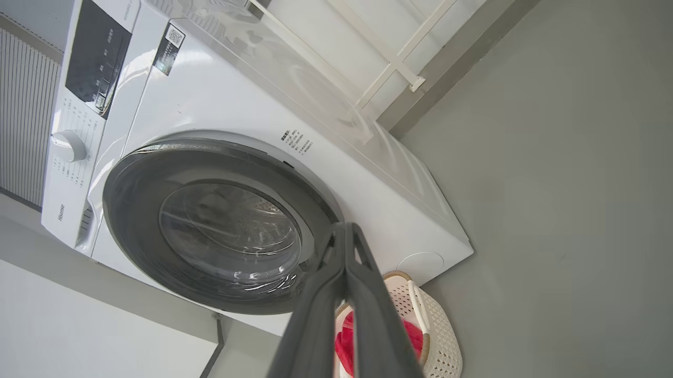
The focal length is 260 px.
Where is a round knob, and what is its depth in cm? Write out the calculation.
Pixel: (68, 146)
Endpoints: (65, 130), (73, 162)
Span in the image = sqrt((73 - 65)^2 + (162 - 130)^2) = 33 px
Real span ≈ 5.1 cm
Distance = focal length * real span / span in the image = 260 * 5.1 / 33 = 40.2 cm
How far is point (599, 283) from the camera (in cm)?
36.6
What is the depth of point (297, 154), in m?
0.426
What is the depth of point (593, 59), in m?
0.572
